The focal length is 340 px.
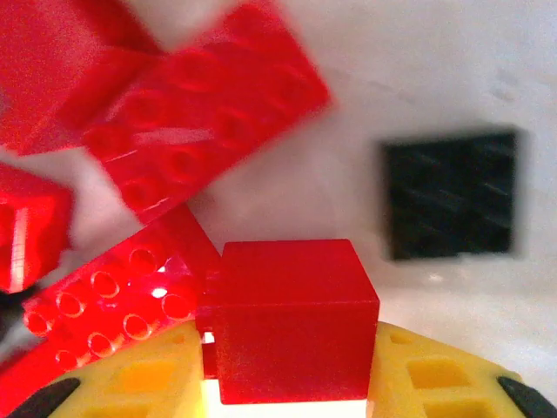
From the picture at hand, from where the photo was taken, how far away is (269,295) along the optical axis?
0.08m

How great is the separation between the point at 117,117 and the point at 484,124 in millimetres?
96

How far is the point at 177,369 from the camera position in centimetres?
6.9

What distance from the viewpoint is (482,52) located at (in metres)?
0.09

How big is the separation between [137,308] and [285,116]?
7.3 centimetres

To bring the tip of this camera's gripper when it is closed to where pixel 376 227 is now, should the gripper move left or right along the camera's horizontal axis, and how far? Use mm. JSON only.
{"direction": "right", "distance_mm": 29}

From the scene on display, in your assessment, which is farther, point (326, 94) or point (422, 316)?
point (422, 316)

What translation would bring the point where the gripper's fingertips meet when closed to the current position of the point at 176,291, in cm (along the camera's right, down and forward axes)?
(-3.1, -1.2, 0.7)

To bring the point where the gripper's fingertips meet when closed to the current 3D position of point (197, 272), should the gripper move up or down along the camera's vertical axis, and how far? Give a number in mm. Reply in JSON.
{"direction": "up", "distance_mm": 18}

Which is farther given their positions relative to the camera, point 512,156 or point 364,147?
point 364,147

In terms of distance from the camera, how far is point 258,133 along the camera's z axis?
0.08 meters

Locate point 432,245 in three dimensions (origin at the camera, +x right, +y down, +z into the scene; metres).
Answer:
(0.039, 0.008, 0.086)

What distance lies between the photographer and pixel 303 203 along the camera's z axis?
106 mm

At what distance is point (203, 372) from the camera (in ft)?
0.22

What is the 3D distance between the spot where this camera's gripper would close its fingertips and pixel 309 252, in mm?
26

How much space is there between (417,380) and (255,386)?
1.42 inches

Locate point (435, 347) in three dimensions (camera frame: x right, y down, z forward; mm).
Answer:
(34, 29, 74)

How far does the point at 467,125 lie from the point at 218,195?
75 millimetres

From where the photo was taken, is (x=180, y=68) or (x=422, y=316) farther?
(x=422, y=316)

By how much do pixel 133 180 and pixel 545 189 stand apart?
0.11 metres

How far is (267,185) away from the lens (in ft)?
0.35

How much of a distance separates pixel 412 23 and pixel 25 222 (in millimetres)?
129

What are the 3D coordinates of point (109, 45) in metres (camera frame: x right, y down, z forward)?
(-0.039, -0.038, 0.077)

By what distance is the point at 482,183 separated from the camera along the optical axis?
0.258 ft

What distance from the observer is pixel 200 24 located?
0.315 ft
